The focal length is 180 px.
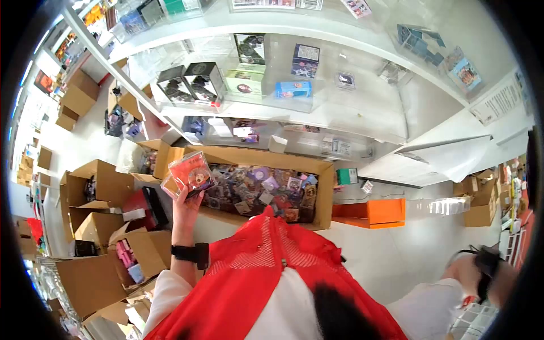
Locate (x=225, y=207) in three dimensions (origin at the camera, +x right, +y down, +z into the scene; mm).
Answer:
(-326, 256, 1141)

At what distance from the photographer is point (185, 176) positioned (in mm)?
385

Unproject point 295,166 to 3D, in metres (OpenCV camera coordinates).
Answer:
(0.147, -0.023, 1.162)

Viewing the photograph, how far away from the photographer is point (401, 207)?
0.601m

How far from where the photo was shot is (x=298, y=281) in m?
0.217

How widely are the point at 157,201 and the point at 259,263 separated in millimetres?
1232

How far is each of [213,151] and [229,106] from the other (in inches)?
23.77

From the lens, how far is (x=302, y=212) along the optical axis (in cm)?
109.7

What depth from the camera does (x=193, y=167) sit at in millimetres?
390

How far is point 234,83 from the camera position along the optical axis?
0.578m

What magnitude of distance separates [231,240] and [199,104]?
54.4 cm

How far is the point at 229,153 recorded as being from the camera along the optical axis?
1210 mm

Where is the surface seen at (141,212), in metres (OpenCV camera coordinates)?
(-0.945, 0.308, 0.956)

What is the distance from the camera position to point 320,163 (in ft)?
3.219

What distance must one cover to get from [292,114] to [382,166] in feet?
2.883

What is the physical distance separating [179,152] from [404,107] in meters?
1.442

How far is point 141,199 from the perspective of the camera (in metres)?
1.166
